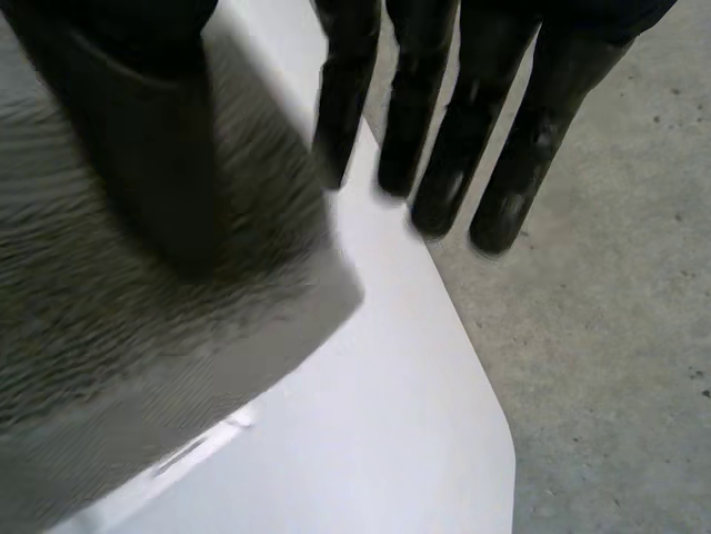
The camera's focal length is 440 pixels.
> Is the surface at (620, 239) set back farther from the camera than the surface at (596, 473)?
No.
> hey which is further back, the surface at (509, 356) or the surface at (633, 128)
surface at (509, 356)
> The surface at (427, 290) is less than 8 in from camera, true?
No.
> Depth reading at the surface at (689, 52) in inches? Roughly is fine. Digits only.
16
> Estimate the camera's range to the surface at (428, 275). Report lengths in inches. Roughly is fine. Digits only.
19
> Calculate the distance from the surface at (596, 473) to the surface at (427, 290). Report lengths in inches. Roughly is fine. Digits only.
12
> Tell me the distance between the surface at (633, 128) and the surface at (689, 52). Report lengths in inches. Roughly is fine. Digits only.
3
